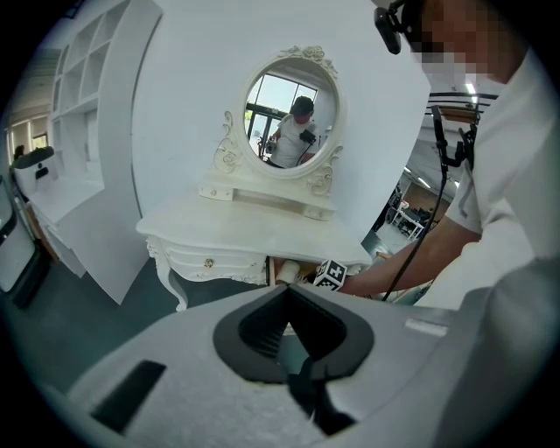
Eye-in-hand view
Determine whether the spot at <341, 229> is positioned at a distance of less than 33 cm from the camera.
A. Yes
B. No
B
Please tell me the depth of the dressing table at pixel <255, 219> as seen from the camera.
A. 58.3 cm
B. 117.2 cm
A
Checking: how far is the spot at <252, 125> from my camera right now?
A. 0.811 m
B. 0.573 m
B
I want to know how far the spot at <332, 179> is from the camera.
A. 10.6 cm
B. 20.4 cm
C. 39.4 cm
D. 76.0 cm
D
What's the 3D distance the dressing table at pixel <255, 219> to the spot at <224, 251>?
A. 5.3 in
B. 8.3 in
B
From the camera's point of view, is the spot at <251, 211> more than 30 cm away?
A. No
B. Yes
B
